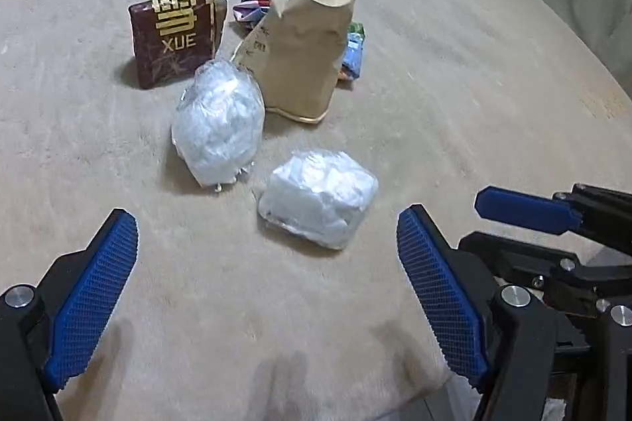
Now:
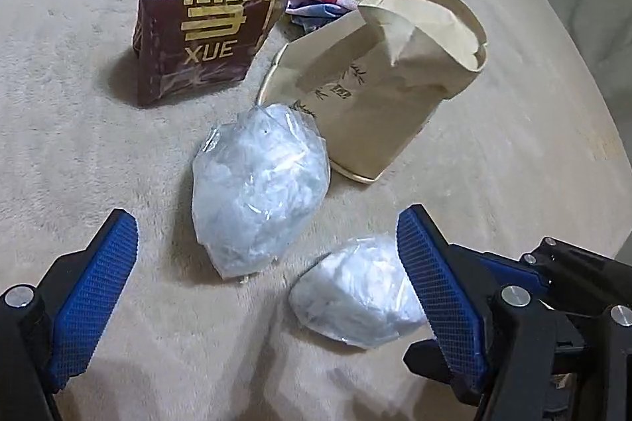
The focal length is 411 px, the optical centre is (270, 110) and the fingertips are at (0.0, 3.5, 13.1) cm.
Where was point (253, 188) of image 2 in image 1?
[201, 102]
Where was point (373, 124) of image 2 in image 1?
[297, 72]
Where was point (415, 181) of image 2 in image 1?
[361, 124]
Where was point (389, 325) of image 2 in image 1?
[328, 207]
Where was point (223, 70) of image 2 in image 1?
[192, 57]
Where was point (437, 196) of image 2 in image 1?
[387, 137]
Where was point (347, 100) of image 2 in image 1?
[265, 51]
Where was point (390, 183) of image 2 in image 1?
[338, 127]
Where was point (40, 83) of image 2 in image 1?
[75, 79]
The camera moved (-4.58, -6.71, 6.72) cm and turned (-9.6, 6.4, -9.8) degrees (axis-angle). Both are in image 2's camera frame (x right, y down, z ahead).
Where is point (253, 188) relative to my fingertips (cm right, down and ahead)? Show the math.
Same point in image 1: (201, 102)
Lens distortion: small
Corrected for the turn = (201, 102) rotated by (9.6, -6.4, 9.8) degrees = (159, 15)
Disparity in y = 15 - 188 = -173 px
Pixels from centre = 15 - 110 = -95 px
Depth = (focal length * move down - pixels from centre * move ahead) / disparity = (411 * (-6.71) - (-95) * 6.72) / (-173) = (-2757.81 - (-638.4)) / (-173) = -2119.41 / (-173) = 12.3 cm
Right of the camera = (x - centre x) * depth / focal length = (253 - 270) * 12.3 / 411 = -0.5 cm
Down from the camera = (y - centre y) * depth / focal length = (188 - 110) * 12.3 / 411 = 2.3 cm
From the fingertips = (right, down, depth) - fingertips = (-0.5, 2.3, 12.3) - (0.0, 3.5, 13.1) = (-0.5, -1.2, -0.8) cm
Between the fingers? maybe
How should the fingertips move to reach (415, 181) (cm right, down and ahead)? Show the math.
Same point in image 1: (361, 124)
Lens distortion: small
Corrected for the turn = (361, 124) rotated by (9.6, -6.4, 9.8) degrees = (317, 67)
Disparity in y = 67 - 181 = -114 px
Pixels from centre = 67 - 110 = -43 px
Depth = (focal length * move down - pixels from centre * move ahead) / disparity = (411 * (-6.71) - (-43) * 6.72) / (-114) = (-2757.81 - (-288.96)) / (-114) = -2468.85 / (-114) = 21.7 cm
Right of the camera: about 8.1 cm
Down from the camera: about 4.0 cm
From the fingertips = (right, down, depth) - fingertips = (8.1, 4.0, 21.7) - (0.0, 3.5, 13.1) = (8.1, 0.5, 8.6) cm
Between the fingers? no
